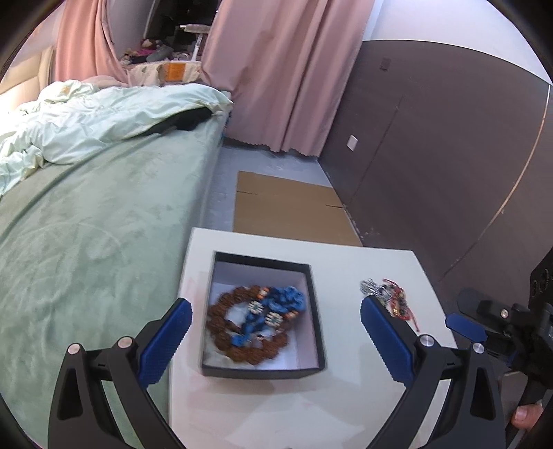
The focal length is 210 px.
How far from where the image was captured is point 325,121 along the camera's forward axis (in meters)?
1.48

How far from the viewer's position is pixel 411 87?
714 mm

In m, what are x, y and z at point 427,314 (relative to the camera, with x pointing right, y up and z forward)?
(0.272, -0.141, 0.293)

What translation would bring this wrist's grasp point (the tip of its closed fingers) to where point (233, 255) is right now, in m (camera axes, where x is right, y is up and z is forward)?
(-0.045, 0.015, 0.088)

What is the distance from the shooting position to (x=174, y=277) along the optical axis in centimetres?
25.1

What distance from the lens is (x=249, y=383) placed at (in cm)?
17.6

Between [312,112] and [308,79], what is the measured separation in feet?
0.89

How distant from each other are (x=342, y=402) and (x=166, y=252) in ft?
0.97

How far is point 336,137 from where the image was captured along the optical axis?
1488 mm

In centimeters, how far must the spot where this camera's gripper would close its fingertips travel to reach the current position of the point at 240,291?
11.4

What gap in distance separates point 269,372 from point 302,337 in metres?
0.07

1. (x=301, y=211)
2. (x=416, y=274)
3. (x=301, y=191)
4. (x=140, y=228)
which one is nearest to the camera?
(x=140, y=228)

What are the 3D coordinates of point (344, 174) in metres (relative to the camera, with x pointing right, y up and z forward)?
(0.463, 0.421, 1.362)

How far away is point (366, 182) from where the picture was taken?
112.2cm

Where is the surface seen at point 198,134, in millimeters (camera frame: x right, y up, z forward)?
(-245, 318, 575)

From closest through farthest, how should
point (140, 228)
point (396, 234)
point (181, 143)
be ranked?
point (140, 228)
point (181, 143)
point (396, 234)

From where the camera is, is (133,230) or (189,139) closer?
(133,230)

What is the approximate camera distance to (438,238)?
64.5 cm

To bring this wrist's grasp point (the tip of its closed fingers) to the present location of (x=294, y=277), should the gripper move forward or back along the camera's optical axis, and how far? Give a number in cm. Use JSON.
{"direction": "forward", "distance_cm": 10.9}

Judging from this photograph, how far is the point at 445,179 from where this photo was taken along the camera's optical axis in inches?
24.08

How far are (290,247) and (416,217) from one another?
0.72m

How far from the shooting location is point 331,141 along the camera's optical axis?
1.55 metres

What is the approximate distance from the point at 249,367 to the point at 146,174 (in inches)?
15.97

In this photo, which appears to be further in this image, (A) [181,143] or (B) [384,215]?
(B) [384,215]

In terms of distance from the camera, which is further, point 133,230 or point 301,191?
point 301,191

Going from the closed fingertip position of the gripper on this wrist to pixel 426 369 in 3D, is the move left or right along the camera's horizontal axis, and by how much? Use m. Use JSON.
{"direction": "right", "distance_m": 0.051}

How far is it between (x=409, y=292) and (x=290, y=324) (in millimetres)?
243
